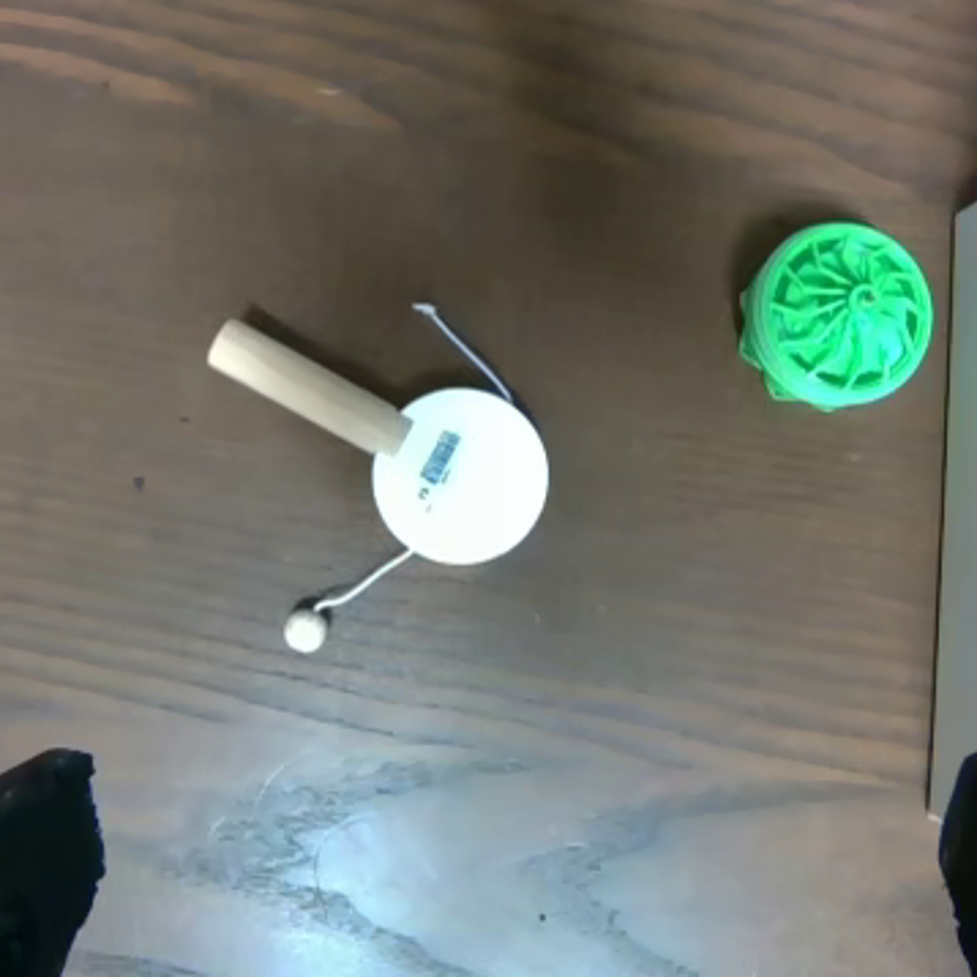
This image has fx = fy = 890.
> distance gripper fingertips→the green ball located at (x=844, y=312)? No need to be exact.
19 centimetres
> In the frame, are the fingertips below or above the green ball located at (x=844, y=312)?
below
